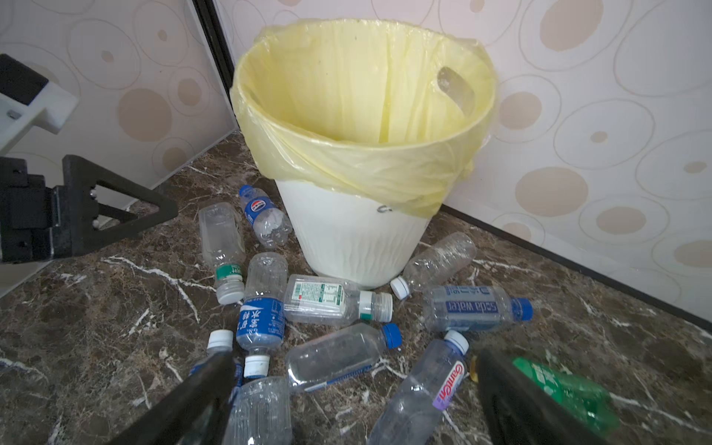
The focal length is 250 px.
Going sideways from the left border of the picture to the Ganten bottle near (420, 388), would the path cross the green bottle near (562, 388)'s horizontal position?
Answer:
no
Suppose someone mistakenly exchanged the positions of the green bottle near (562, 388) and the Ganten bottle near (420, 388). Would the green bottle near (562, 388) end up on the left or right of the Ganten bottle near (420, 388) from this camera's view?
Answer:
left
